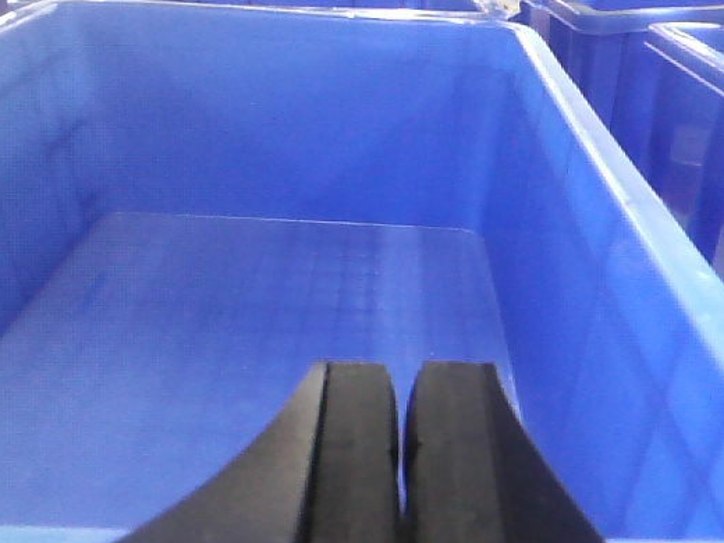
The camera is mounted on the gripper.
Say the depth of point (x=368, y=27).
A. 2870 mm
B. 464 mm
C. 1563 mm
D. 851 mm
B
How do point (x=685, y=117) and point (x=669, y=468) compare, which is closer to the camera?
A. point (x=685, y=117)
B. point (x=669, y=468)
B
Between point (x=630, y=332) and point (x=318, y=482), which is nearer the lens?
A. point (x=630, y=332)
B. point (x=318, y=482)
B
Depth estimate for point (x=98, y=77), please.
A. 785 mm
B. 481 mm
B
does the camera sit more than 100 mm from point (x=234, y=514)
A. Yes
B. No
B
